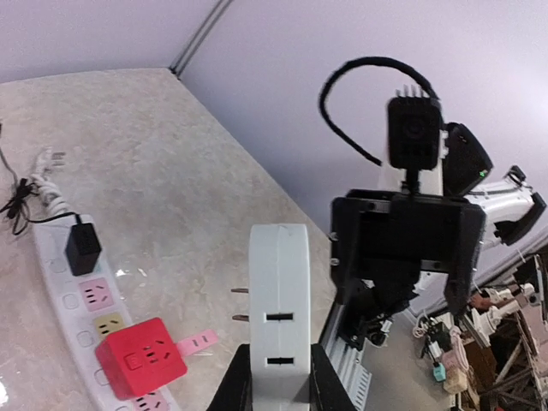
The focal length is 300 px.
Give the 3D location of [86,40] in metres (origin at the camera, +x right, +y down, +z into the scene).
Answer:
(-0.376, -0.330, 0.458)

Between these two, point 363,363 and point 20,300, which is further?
point 363,363

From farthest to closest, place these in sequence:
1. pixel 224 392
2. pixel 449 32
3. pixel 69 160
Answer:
pixel 449 32
pixel 69 160
pixel 224 392

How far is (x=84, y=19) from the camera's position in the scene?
412 mm

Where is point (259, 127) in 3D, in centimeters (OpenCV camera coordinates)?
(-4.0, -20.8, 77.9)

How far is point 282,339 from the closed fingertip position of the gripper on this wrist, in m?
0.023

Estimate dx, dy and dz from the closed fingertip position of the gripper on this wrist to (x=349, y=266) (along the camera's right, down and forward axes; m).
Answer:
(0.053, -0.007, 0.118)

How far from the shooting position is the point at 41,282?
0.852 feet

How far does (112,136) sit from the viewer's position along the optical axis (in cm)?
46.4

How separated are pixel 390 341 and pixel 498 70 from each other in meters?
0.681

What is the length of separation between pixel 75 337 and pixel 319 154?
0.650 m

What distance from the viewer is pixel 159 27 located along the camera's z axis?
602 mm

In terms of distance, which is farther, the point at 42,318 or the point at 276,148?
the point at 276,148

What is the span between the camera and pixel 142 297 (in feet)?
1.121

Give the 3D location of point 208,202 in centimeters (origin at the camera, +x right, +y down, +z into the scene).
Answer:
(-11.8, -0.7, 53.2)

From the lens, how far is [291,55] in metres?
0.682

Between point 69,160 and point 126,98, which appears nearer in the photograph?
point 69,160

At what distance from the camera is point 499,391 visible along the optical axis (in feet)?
7.483

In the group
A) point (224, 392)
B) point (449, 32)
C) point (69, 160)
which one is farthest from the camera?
point (449, 32)

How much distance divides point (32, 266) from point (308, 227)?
57.5cm

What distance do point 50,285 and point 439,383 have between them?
911 millimetres

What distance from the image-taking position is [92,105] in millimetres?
468

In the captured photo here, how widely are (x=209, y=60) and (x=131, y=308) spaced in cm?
69.3

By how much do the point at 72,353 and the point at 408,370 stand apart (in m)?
0.694

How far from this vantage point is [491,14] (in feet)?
1.516

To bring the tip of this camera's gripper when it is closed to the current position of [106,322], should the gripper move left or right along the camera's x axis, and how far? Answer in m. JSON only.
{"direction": "left", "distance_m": 0.176}

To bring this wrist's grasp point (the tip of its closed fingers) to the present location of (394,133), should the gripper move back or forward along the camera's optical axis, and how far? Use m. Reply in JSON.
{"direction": "forward", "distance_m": 0.084}
